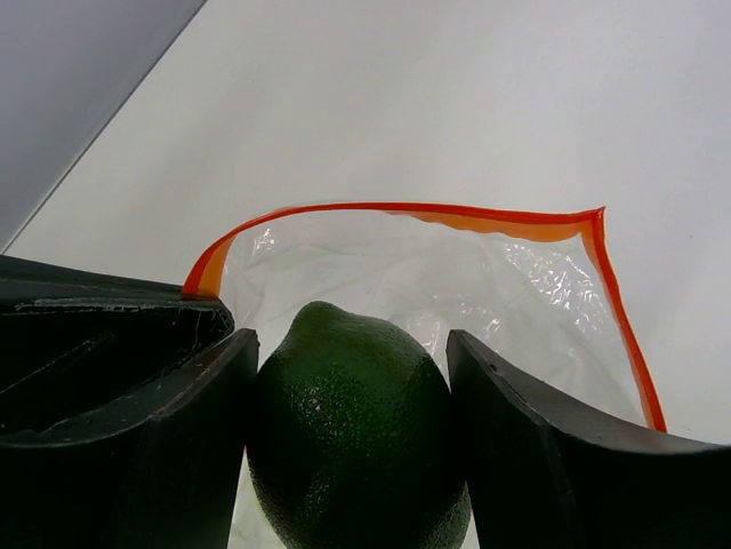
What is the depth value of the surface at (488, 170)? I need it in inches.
13.9 in
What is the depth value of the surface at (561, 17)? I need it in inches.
15.0 in
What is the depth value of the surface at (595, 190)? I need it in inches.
12.9 in
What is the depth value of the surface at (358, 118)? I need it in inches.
15.7 in
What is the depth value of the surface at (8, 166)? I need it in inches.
19.1 in
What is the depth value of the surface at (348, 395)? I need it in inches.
4.5 in
